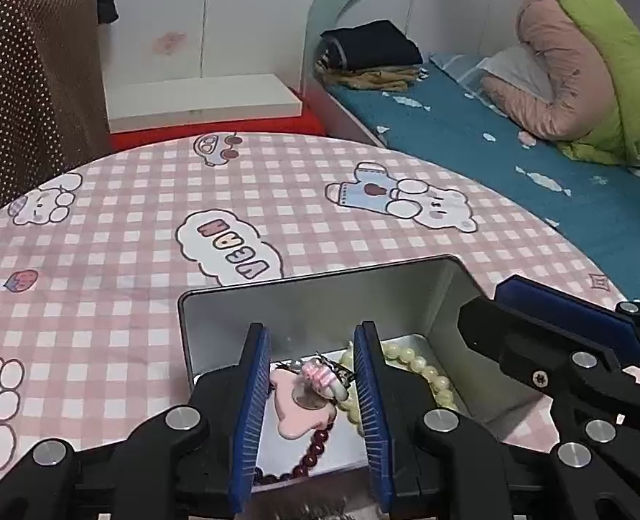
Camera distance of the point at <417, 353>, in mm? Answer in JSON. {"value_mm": 260}
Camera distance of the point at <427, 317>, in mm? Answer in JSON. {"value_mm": 261}
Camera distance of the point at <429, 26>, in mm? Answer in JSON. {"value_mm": 1598}
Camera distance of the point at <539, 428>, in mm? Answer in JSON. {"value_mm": 228}
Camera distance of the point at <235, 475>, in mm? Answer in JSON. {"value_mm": 71}
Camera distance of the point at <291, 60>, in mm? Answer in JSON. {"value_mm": 1533}
